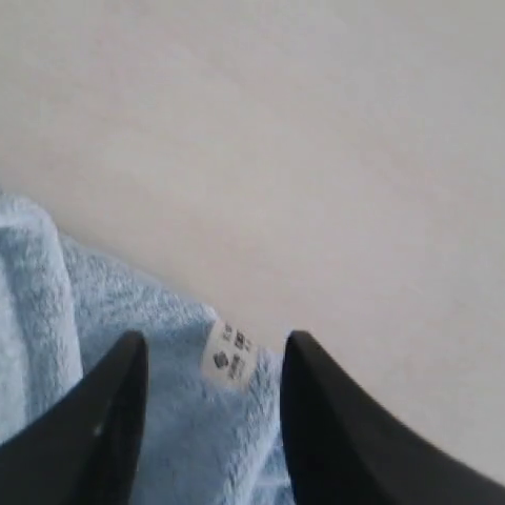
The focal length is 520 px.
* **the towel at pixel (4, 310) side-to-side offset from the gripper axis:** 3.1 in to the left
* **forward TCP travel left to the towel:** 2.8 in
